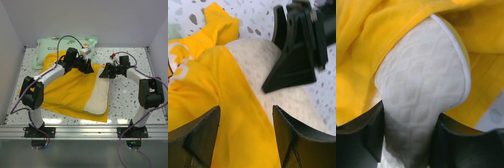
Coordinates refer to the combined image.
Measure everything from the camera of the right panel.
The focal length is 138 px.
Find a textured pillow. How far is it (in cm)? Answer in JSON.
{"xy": [423, 77], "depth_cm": 9.6}
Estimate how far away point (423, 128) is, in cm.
9.6
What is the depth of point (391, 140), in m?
0.109
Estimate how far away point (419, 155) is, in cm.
10.0
